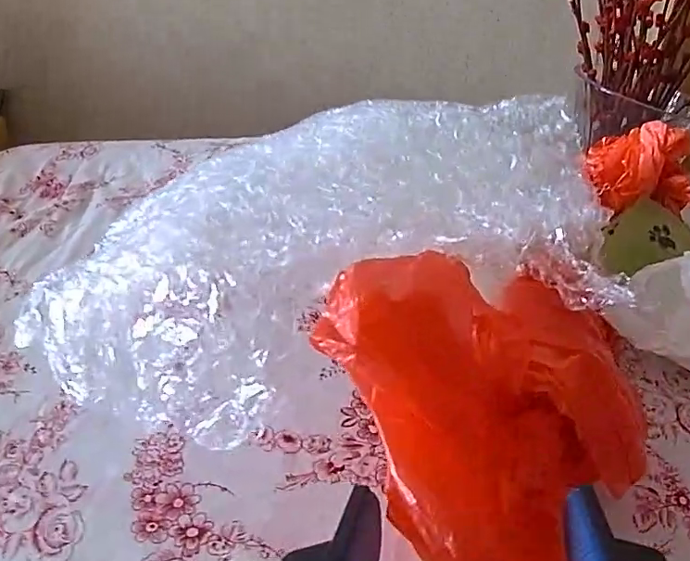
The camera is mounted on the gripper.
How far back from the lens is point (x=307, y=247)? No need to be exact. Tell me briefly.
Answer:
Point (x=307, y=247) sits 16 cm from the camera.
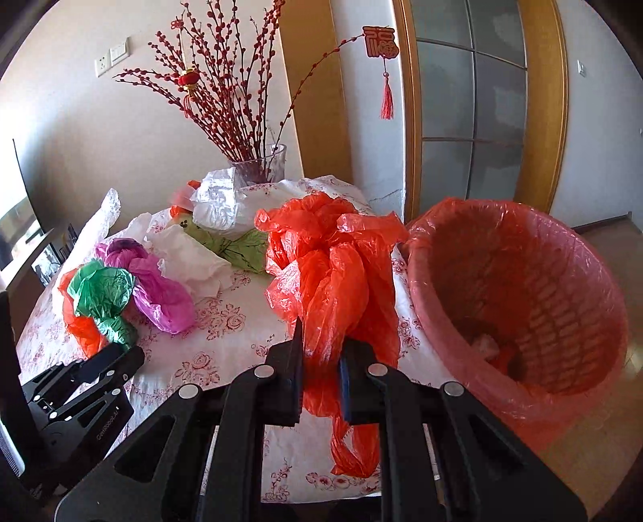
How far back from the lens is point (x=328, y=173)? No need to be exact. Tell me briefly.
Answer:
Point (x=328, y=173) sits 79 cm from the camera.
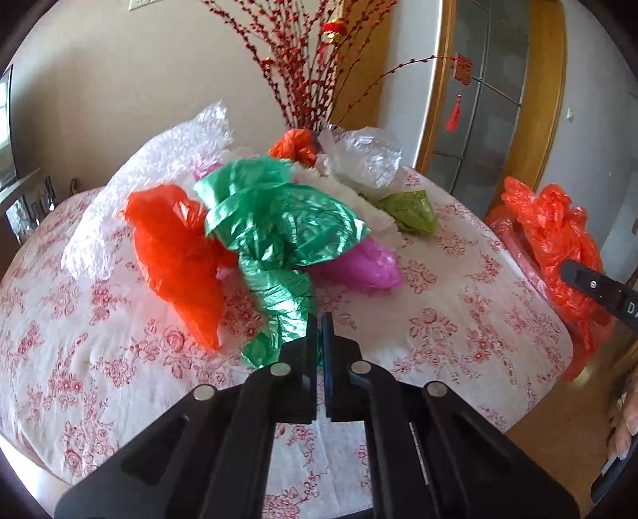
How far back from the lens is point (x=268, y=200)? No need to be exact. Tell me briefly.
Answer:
Point (x=268, y=200) sits 13 cm from the camera.
